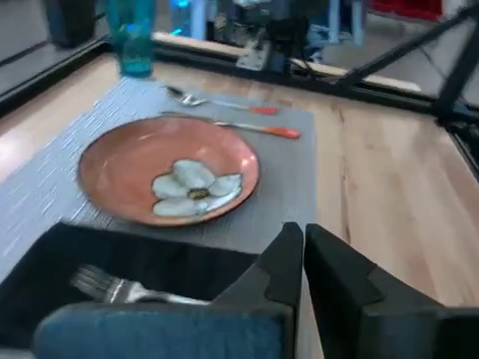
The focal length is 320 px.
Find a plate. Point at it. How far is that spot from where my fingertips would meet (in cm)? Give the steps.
Where the fingertips would meet: at (302, 239), depth ≈ 11.0 cm
Plate: at (133, 155), depth ≈ 41.5 cm
Forward = object depth − fingertip depth = 41.5 − 11.0 = 30.5 cm
Right of the fingertips ≈ -18.9 cm
Down from the fingertips ≈ -5.4 cm
Distance = √(forward² + right² + down²) = √(30.5² + (-18.9)² + (-5.4)²) = 36.3 cm
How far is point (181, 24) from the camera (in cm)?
254.7
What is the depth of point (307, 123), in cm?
57.5
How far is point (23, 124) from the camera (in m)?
0.439
